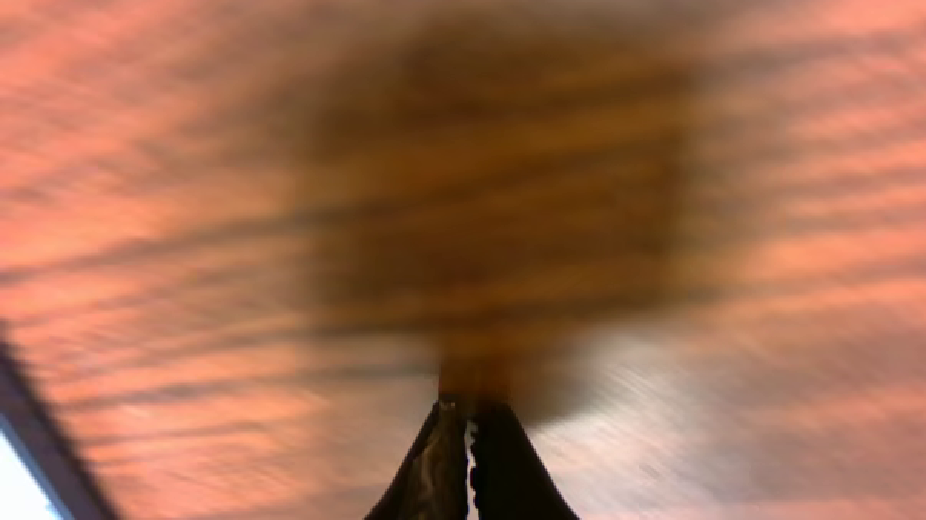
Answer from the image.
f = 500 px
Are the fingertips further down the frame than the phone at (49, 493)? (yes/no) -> no
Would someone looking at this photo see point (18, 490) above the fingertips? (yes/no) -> no
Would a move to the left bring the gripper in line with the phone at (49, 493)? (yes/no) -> yes
